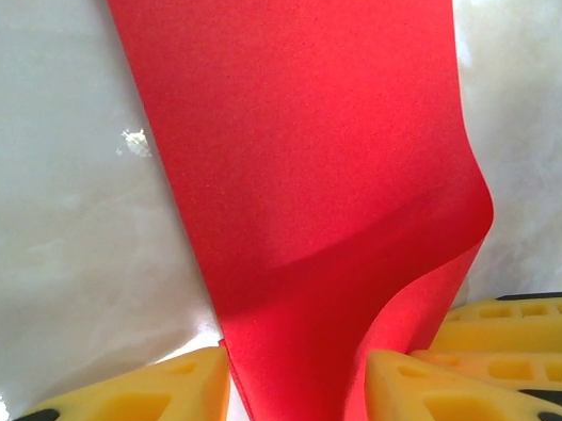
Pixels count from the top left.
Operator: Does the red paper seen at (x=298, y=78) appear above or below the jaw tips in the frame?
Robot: Above.
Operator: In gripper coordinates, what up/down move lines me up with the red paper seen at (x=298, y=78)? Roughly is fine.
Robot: 6 centimeters up.
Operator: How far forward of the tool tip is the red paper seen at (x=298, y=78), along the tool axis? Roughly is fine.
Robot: 4 centimeters forward.
